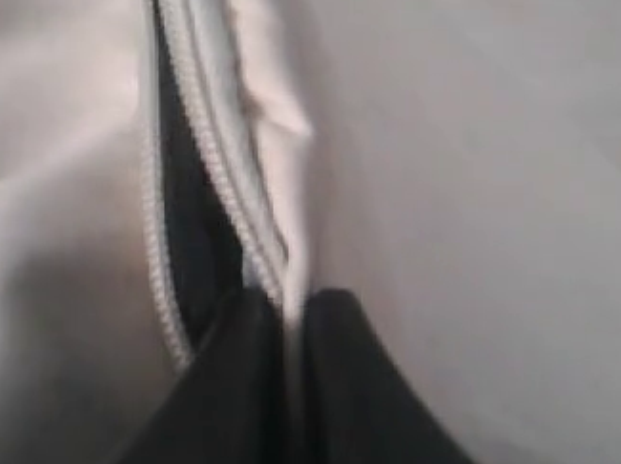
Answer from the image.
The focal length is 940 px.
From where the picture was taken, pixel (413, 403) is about 4 inches away.
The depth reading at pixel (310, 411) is 4 inches.
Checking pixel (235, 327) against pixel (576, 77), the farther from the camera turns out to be pixel (576, 77).
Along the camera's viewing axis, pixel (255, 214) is 5 inches out.
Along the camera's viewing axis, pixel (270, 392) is 4 inches out.
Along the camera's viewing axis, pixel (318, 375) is 4 inches out.
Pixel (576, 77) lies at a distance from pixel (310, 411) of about 10 inches.
